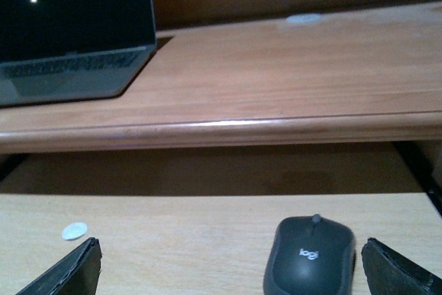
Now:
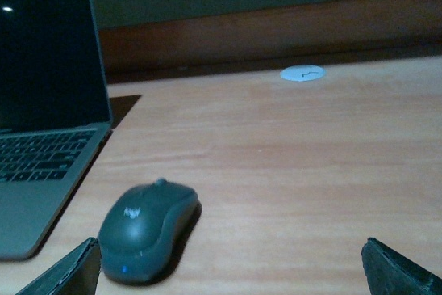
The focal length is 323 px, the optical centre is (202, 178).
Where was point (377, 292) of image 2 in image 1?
on the gripper
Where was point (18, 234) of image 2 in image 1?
[106, 87]
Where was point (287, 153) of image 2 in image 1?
[289, 53]
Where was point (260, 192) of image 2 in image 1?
[269, 68]
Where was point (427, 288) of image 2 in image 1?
on the gripper
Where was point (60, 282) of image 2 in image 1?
on the gripper
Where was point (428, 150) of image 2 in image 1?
[389, 47]
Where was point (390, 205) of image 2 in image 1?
[356, 67]
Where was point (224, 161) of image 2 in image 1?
[243, 59]
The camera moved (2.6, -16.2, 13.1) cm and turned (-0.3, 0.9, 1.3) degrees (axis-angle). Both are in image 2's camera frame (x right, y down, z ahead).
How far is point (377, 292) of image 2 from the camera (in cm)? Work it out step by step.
Match in image 1: it moves with the camera, so can't triangulate
Depth: about 9.3 cm
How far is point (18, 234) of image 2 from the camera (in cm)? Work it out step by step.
Match in image 1: (106, 87)
Lens distortion: small
With the camera's turn undone = (106, 87) rotated by (0.3, -0.9, -1.3) degrees = (98, 87)
Parallax in y = 87 - 234 = -147 px
Pixels from centre = 87 - 178 = -91 px
Depth = (focal length * move down - pixels from centre * move ahead) / parallax = (323 * (-16.2) - (-91) * 13.1) / (-147) = (-5232.6 - (-1192.1)) / (-147) = -4040.5 / (-147) = 27.5 cm
